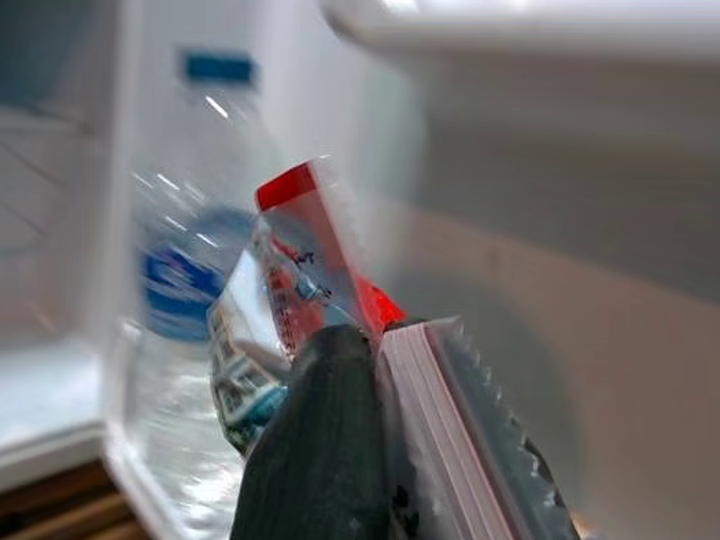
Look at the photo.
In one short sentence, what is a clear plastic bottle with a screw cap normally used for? It is normally used to hold and carry drinks such as water.
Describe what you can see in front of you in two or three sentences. A shiny packet with red parts and printed writing is between my dark gripper finger and a paler piece with a jagged clear edge. Behind it, on the left, is a blurry clear plastic bottle with a blue cap and a blue label. The surroundings are mostly pale, smooth surfaces, with some brown slats at the bottom left.
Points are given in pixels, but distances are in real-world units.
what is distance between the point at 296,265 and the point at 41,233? Around 44.1 cm.
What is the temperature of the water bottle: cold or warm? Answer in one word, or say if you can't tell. Unknown
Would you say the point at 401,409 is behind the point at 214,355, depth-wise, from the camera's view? no
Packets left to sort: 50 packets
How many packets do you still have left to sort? I have 50 packets left to sort.
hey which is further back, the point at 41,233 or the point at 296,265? The point at 41,233.
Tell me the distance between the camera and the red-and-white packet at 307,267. 11.0 cm.
